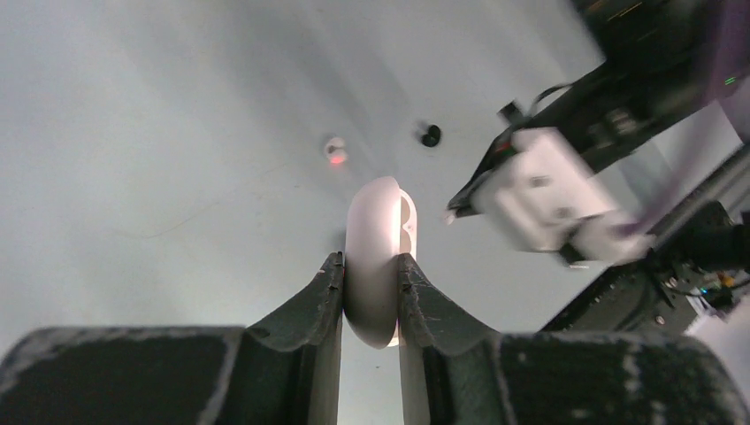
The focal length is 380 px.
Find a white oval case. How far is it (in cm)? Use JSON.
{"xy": [378, 252], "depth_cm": 13.5}
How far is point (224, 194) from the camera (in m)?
0.367
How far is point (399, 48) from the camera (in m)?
0.465
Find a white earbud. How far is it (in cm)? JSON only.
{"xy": [334, 150], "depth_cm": 40.9}
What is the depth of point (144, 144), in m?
0.354
